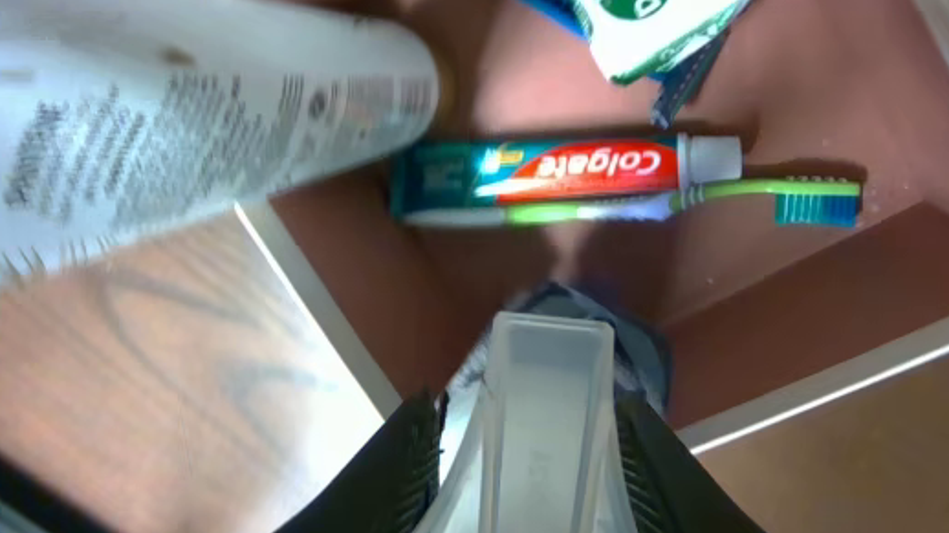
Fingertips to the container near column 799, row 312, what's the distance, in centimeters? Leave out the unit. 15.4
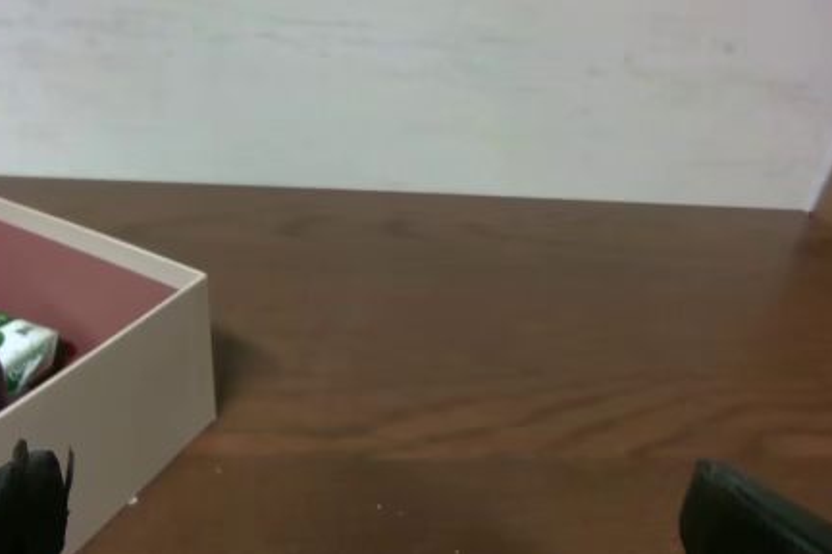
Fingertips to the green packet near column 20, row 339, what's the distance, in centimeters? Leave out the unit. 31.2
